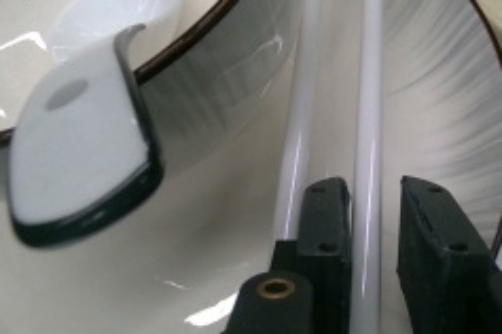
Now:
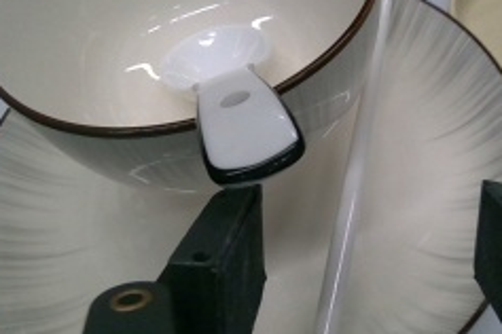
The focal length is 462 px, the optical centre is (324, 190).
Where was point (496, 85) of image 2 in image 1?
[468, 17]
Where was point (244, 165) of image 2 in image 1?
[60, 217]
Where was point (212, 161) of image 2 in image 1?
[17, 212]
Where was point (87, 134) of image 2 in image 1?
out of view
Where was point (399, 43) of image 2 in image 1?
out of view
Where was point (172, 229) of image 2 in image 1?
hidden
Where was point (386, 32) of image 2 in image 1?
out of view
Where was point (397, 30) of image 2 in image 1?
out of view
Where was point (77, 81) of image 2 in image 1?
out of view
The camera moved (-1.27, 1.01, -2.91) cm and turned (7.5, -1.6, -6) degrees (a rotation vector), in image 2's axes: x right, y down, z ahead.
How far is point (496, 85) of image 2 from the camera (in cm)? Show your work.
In image 1: (468, 17)
Lens distortion: small
With the camera's turn undone = (468, 17) rotated by (-7.5, 1.6, 6) degrees = (490, 98)
Parallax in y = 98 - 85 = 13 px
Pixels from centre = 98 - 190 = -92 px
Depth = (focal length * move down - pixels from centre * move ahead) / parallax = (462 * 1.01 - (-92) * (-2.91)) / 13 = (466.62 - 267.72) / 13 = 198.9 / 13 = 15.3 cm
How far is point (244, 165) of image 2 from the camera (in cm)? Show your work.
In image 1: (60, 217)
Lens distortion: small
With the camera's turn undone = (60, 217) rotated by (-7.5, 1.6, 6) degrees = (69, 250)
Parallax in x = 69 - 244 = -175 px
Pixels from centre = 69 - 324 = -255 px
Depth = (focal length * move right - pixels from centre * move ahead) / parallax = (462 * (-1.27) - (-255) * (-2.91)) / (-175) = (-586.74 - 742.05) / (-175) = -1328.79 / (-175) = 7.6 cm
